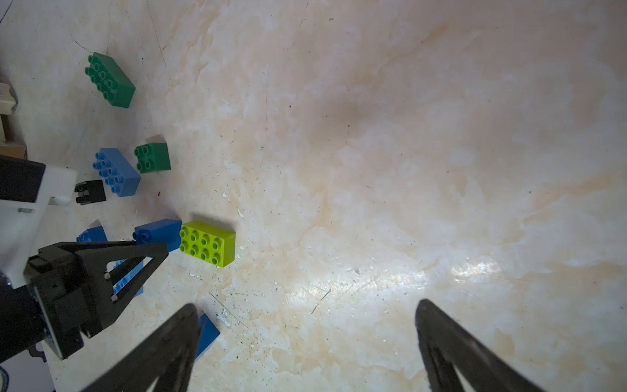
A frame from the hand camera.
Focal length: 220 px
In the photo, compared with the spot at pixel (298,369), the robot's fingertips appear higher.
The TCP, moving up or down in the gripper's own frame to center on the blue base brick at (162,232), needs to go 7.1 centimetres down.
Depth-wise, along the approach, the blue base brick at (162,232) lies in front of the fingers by 14.9 centimetres.
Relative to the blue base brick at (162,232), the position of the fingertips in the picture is lower.
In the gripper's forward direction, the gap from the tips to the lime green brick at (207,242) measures 12.8 centimetres.
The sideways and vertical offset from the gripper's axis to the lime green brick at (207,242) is 11.0 centimetres to the left and 6.8 centimetres down.
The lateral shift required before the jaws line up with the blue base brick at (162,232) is 17.4 centimetres to the left.
